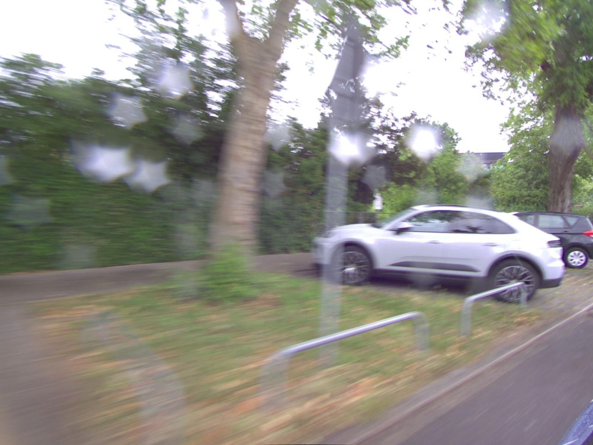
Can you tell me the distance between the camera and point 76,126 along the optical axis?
7086 millimetres

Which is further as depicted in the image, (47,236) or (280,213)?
(280,213)

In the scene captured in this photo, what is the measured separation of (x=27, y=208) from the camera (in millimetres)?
7052

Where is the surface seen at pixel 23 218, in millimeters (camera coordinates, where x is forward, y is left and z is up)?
(7130, 5152, 64)

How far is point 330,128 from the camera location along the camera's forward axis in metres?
3.54

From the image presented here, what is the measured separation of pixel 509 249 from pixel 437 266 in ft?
4.04

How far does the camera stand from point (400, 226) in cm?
677

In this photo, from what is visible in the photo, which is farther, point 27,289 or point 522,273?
point 522,273

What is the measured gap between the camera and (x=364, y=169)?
1415 cm

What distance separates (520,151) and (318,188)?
21.7 m

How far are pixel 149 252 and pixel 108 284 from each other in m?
2.34

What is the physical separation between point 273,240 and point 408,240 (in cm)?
468

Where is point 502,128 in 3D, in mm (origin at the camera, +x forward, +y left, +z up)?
(22643, -12926, 5712)

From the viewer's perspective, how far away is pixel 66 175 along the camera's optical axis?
25.1 feet

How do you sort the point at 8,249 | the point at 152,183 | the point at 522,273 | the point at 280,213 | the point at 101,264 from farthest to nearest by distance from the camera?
1. the point at 280,213
2. the point at 152,183
3. the point at 101,264
4. the point at 8,249
5. the point at 522,273

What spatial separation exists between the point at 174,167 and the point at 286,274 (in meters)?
4.19

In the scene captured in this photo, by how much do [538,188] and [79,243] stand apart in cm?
2564

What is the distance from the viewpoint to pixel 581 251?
1042cm

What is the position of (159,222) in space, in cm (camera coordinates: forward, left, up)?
(867, 317, -1)

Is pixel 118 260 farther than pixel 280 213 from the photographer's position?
No

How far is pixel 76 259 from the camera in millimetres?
7641

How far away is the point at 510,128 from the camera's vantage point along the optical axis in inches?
1030

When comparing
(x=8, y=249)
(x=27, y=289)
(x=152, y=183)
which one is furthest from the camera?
(x=152, y=183)
